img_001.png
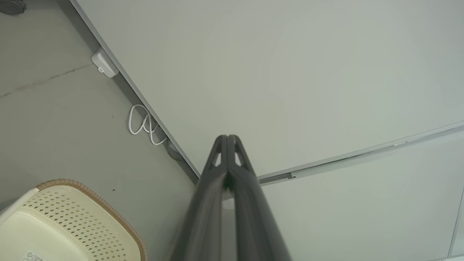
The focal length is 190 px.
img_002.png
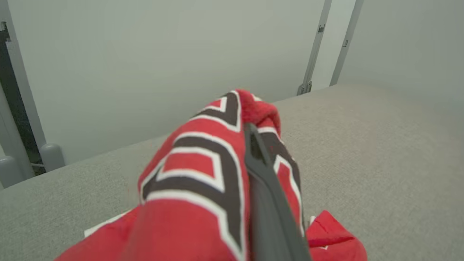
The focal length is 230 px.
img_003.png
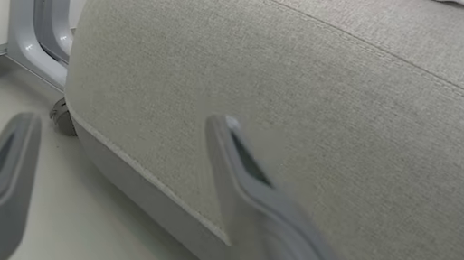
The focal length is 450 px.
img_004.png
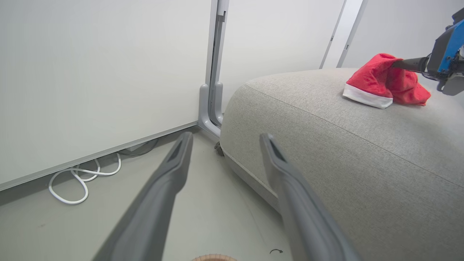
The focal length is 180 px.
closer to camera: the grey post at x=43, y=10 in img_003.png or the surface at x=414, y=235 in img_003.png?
surface at x=414, y=235 in img_003.png
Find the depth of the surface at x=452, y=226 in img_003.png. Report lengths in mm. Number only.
322
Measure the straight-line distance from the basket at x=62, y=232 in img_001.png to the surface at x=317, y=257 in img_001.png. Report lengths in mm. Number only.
1443
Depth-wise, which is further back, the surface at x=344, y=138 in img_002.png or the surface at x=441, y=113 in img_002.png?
surface at x=441, y=113 in img_002.png
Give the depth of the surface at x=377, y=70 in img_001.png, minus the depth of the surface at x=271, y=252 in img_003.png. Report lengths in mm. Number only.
556
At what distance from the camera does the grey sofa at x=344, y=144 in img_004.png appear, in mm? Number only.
302
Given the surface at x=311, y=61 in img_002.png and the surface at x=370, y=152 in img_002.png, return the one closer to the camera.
surface at x=370, y=152 in img_002.png
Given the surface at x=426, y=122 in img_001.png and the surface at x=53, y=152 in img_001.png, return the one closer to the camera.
surface at x=53, y=152 in img_001.png
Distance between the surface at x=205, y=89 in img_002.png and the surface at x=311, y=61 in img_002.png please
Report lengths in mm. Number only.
606
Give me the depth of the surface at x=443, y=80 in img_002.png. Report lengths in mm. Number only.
743
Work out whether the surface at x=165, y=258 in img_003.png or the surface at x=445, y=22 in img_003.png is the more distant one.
surface at x=165, y=258 in img_003.png
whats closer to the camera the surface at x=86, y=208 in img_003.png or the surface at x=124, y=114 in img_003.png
surface at x=124, y=114 in img_003.png
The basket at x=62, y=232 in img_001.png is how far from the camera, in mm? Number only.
416
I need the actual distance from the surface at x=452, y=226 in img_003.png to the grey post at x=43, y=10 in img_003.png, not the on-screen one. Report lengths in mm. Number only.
635
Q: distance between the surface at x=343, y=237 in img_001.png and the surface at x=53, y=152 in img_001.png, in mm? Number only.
1431
